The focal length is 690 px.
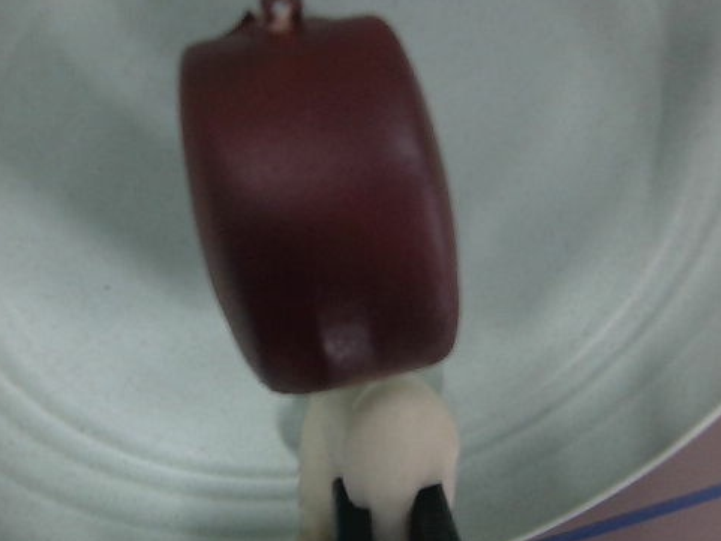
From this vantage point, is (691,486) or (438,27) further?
(691,486)

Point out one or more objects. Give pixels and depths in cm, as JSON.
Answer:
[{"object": "cream-white bun", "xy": [399, 435], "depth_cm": 14.8}, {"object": "dark reddish-brown bun", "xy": [321, 197], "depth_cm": 9.0}]

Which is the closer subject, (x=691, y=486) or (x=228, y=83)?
(x=228, y=83)

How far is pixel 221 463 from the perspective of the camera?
17.5cm

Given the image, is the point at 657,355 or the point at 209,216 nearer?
the point at 209,216

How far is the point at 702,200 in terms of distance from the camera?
15.3cm

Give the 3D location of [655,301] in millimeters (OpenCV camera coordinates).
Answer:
(71, 8, 170)

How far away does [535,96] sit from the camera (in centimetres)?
13.3

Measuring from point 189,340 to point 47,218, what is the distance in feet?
0.135

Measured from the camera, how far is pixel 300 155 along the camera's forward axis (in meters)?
0.088

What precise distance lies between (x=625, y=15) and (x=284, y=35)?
0.067 metres

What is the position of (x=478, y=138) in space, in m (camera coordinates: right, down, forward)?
(0.023, -0.026, 0.136)

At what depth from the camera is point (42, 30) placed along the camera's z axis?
10.4 centimetres

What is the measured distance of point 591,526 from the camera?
250 millimetres

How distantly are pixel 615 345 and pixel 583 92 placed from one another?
7.2 cm

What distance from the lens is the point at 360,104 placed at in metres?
0.088

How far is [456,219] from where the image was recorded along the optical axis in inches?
5.79

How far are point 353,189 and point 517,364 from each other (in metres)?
0.104
